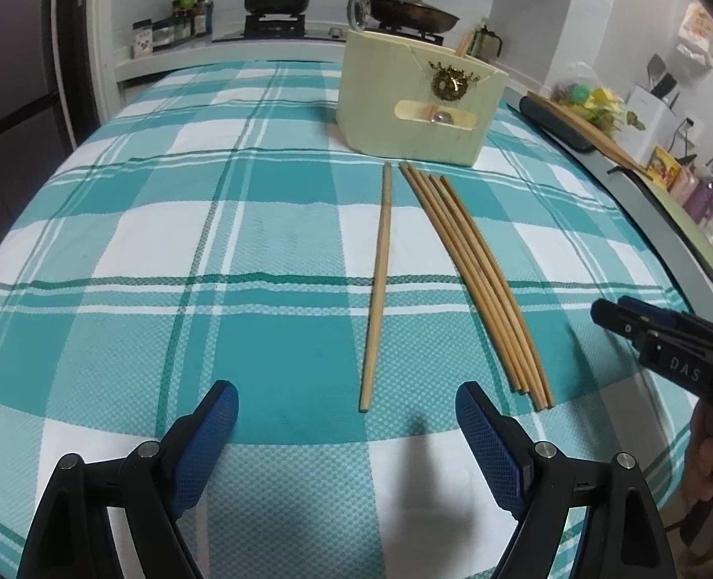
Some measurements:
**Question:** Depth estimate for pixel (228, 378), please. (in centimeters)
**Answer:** 13.7 cm.

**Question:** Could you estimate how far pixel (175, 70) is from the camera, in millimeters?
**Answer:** 527 mm.

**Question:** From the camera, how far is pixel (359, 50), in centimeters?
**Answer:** 23.7 cm.

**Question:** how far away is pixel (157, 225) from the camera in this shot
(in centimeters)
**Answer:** 19.5 cm.

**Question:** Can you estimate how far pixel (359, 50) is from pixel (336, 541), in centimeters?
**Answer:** 36.0 cm.

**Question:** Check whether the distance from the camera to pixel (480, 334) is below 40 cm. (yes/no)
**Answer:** Yes.

